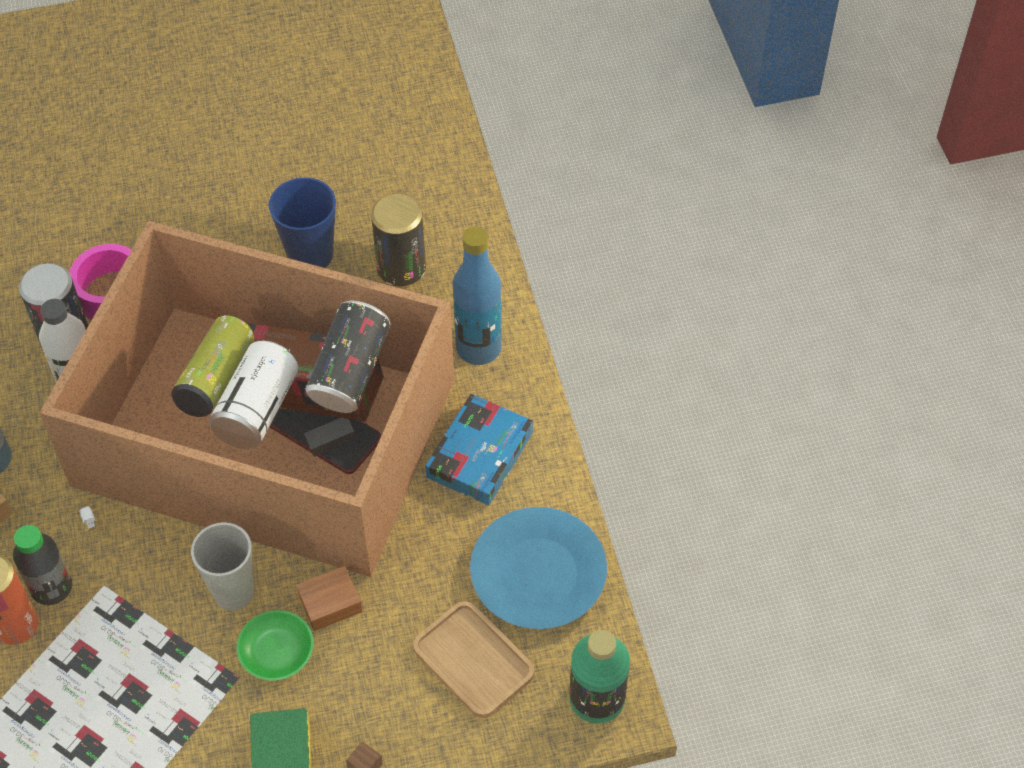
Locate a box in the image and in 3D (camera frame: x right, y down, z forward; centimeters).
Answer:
(479,449), at (-4.0, 8.1, 220.8)

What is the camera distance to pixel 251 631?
2094 millimetres

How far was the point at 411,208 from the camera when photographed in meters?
2.302

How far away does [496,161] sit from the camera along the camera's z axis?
3.744m

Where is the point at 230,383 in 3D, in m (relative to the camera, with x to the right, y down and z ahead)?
(-0.334, -0.001, 2.116)

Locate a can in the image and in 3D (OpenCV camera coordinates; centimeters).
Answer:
(254, 395), at (-30.2, 1.3, 209.4)

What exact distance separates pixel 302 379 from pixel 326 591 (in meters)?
0.265

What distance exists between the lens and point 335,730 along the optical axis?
2.037 m

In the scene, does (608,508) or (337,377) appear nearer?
(337,377)

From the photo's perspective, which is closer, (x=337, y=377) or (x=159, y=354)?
(x=337, y=377)

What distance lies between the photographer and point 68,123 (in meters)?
2.546

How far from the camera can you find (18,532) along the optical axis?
6.690 ft

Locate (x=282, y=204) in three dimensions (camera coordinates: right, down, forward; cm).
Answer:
(-30.3, -23.7, 235.8)

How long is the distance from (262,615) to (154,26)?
100.3 cm

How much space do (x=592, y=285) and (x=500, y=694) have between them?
161.6cm

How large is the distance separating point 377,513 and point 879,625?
1362 mm

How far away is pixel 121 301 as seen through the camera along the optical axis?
218.8cm

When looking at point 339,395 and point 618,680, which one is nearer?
point 618,680

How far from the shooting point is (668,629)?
314.9 centimetres
